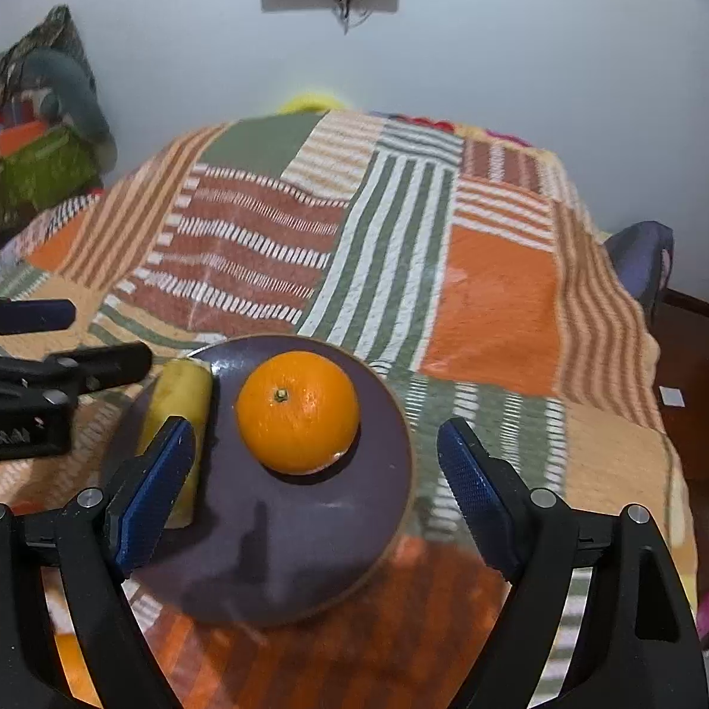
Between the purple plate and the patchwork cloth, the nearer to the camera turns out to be the purple plate.
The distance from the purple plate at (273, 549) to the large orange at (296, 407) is 0.080m.
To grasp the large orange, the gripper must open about 0.064m.
